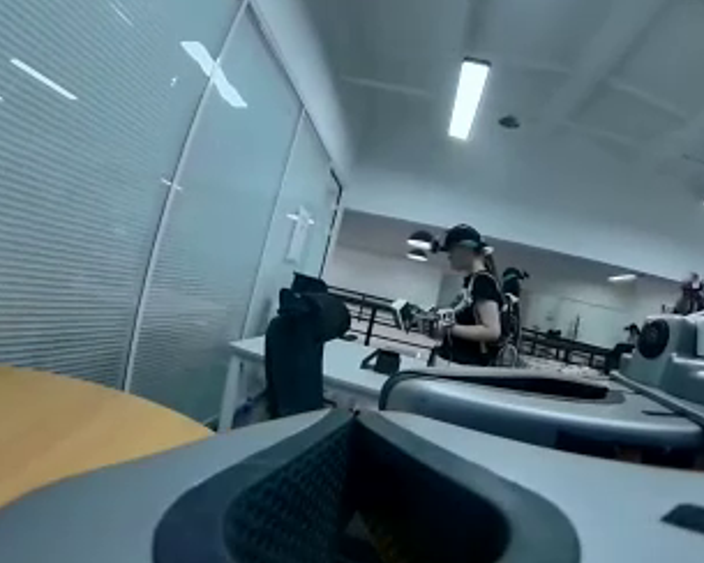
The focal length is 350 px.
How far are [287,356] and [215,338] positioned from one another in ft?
3.756

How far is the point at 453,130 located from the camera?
3.086 m

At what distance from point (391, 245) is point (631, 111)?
3484 millimetres

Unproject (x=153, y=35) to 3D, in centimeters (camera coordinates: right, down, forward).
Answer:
(-70.6, -84.3, 94.7)

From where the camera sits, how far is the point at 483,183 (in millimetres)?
4153

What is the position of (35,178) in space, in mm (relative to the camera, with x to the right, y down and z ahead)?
(-877, -260, 744)

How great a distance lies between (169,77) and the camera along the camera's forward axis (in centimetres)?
110.3

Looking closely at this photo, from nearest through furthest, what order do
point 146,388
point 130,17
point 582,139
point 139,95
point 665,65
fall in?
point 130,17 → point 139,95 → point 146,388 → point 665,65 → point 582,139

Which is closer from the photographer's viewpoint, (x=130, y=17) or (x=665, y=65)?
(x=130, y=17)

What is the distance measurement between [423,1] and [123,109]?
8.557 ft

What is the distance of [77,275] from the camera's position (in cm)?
98.3

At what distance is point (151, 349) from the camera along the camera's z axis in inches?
56.99

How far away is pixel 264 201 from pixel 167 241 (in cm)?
90.7

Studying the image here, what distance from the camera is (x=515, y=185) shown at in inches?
161.09

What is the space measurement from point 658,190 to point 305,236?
4.733 metres

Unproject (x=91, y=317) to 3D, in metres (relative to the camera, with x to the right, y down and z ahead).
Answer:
(-0.920, 0.146, 1.079)

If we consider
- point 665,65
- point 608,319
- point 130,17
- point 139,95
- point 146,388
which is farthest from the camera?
point 608,319

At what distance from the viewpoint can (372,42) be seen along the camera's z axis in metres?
2.926

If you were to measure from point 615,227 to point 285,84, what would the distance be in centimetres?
440.6

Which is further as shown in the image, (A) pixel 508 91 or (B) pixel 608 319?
(B) pixel 608 319

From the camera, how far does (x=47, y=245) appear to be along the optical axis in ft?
2.764

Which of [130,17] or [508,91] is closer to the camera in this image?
[130,17]

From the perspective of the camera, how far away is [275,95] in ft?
6.324
